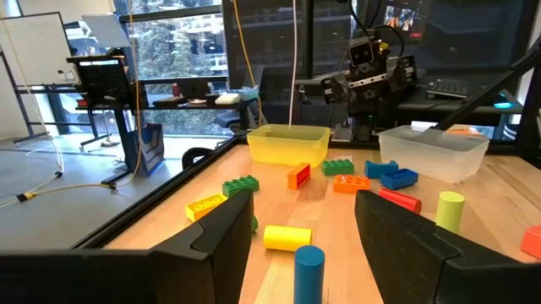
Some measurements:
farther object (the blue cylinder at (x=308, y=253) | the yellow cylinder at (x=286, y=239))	yellow cylinder
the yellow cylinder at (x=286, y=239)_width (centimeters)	2.8
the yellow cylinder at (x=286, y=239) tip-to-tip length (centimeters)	6.1
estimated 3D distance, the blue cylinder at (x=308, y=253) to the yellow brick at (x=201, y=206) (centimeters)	22.9
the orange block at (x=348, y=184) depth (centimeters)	49.8
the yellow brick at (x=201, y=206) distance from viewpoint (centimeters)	43.9
